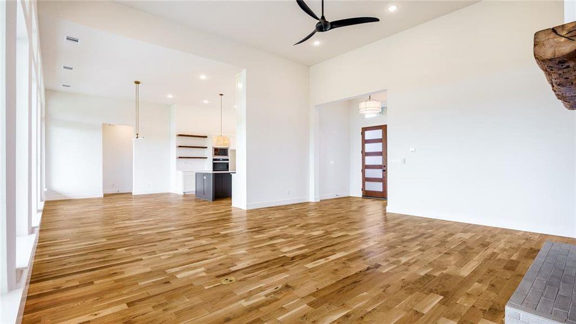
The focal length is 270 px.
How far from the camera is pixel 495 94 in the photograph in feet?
14.6

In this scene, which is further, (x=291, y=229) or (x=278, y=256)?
(x=291, y=229)

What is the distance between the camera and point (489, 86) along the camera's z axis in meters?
4.52

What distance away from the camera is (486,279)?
2381 mm

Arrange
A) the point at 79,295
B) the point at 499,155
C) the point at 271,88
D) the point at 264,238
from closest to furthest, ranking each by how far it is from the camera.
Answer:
the point at 79,295, the point at 264,238, the point at 499,155, the point at 271,88

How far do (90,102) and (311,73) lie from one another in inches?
292

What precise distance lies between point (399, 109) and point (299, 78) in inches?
117

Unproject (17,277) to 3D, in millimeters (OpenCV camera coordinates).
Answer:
(-2089, 888, 2055)

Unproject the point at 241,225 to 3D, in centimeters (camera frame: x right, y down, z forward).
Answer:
(-79, 109, 455)

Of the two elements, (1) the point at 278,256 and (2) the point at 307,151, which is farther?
(2) the point at 307,151

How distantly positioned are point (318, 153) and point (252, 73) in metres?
2.87

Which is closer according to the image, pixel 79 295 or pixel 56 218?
pixel 79 295

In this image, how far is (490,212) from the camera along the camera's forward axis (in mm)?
4516

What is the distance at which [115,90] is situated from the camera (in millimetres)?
8383

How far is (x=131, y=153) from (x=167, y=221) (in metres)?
7.50

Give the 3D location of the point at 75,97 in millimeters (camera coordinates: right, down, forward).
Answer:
(-6890, -2095, 8656)

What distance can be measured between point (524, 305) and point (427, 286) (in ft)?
2.41

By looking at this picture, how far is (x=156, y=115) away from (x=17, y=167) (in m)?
7.90

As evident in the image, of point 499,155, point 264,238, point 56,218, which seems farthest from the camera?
point 56,218

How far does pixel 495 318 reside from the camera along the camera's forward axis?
177cm

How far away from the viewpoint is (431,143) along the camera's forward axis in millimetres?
5211

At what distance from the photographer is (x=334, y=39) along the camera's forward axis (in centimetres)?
591

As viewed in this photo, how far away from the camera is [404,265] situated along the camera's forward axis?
2.73 meters
